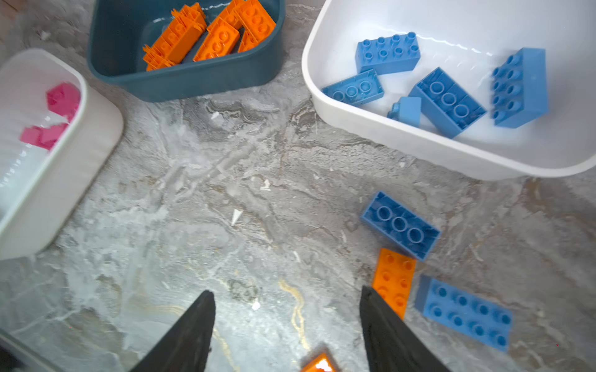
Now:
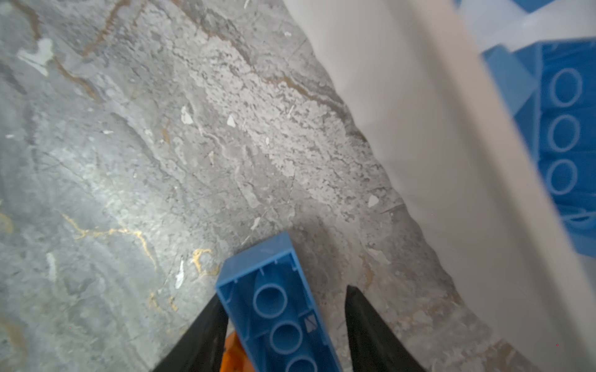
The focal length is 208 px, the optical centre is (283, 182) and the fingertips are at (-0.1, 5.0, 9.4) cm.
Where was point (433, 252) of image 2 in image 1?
[445, 168]
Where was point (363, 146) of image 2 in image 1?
[383, 147]
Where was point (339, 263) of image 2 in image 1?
[405, 197]
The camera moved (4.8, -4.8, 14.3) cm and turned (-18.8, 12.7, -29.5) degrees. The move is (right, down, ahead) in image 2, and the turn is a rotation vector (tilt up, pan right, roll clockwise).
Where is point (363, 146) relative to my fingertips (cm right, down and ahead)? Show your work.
In image 1: (383, 147)
Lens distortion: small, but non-square pixels can throw off triangulation
Estimated depth ≈ 10.0 cm
Right of the camera = (x - centre x) × depth / focal length = (363 - 283) × 10.0 / 208 = 3.8 cm
Down from the camera = (y - centre y) × depth / focal length = (146 - 182) × 10.0 / 208 = -1.7 cm
From the fingertips = (right, down, depth) - fingertips = (3.8, -1.7, 10.0) - (-0.1, 5.0, 9.4) = (3.9, -6.7, 0.6) cm
Between the fingers? no
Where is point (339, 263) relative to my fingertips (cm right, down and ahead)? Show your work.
In image 1: (405, 197)
Lens distortion: small
Without the rotation = (405, 197) rotated by (18.8, -12.7, 29.5) degrees = (346, 174)
Disparity in y = 174 - 263 = -89 px
Pixels from centre = 174 - 182 = -8 px
Depth = (focal length × move down - pixels from centre × move ahead) / disparity = (208 × (-4.8) - (-8) × 14.3) / (-89) = (-998.4 - (-114.4)) / (-89) = -884 / (-89) = 9.9 cm
Right of the camera ≈ 2.7 cm
Down from the camera ≈ 3.7 cm
From the fingertips = (right, down, depth) - fingertips = (2.7, 3.7, 9.9) - (-0.1, 5.0, 9.4) = (2.8, -1.3, 0.5) cm
Between the fingers? maybe
